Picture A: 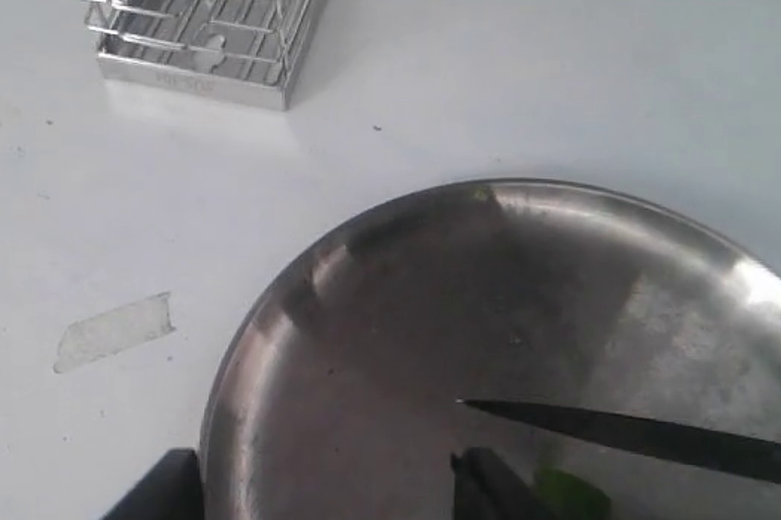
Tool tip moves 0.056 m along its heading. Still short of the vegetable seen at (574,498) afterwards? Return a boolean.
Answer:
True
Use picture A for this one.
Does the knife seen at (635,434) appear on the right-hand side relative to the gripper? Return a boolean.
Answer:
True
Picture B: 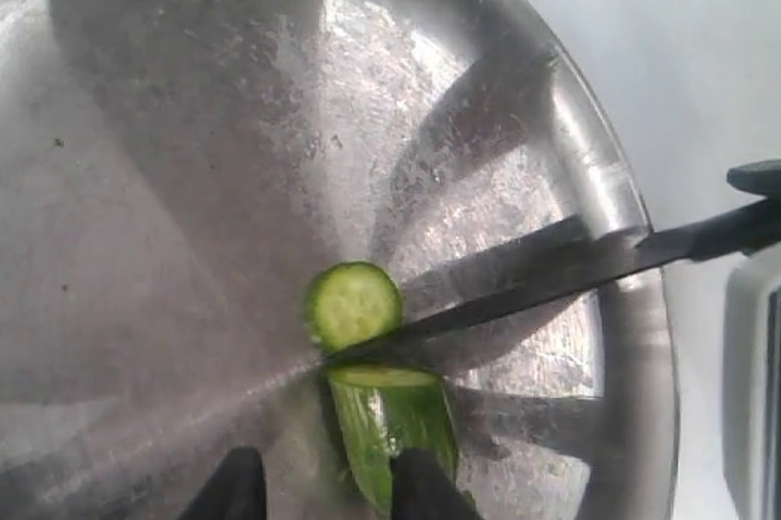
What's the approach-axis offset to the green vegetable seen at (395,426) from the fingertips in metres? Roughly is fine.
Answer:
Close to 0.04 m.
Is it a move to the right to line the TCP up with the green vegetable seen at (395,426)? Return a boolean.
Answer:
True
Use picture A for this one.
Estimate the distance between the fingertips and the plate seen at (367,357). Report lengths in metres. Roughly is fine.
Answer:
Roughly 0.18 m.
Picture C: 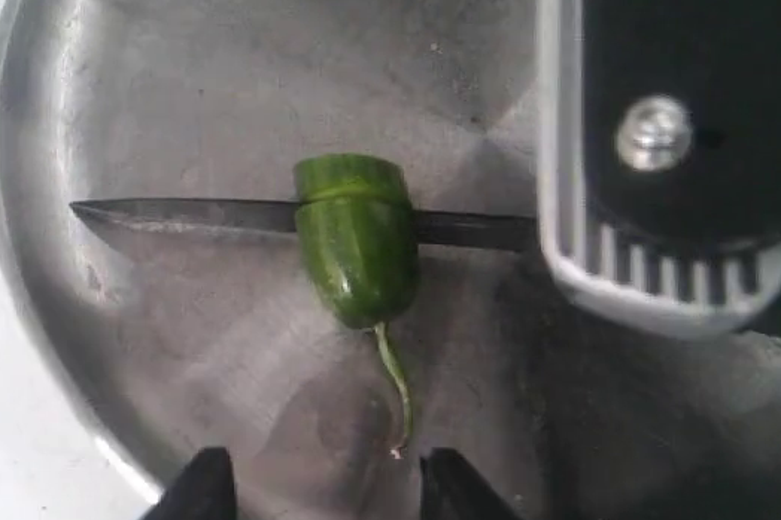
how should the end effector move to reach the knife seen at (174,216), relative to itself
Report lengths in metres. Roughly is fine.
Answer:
Move the gripper 0.04 m left, 0.03 m up and 0.09 m forward.
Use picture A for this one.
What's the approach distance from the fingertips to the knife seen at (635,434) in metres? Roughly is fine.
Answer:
Close to 0.14 m.
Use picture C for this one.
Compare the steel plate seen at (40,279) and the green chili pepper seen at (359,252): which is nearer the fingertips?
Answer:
Pretty sure it's the green chili pepper.
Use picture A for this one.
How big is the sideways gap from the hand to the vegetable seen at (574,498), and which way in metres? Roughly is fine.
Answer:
I'd say 0.09 m right.
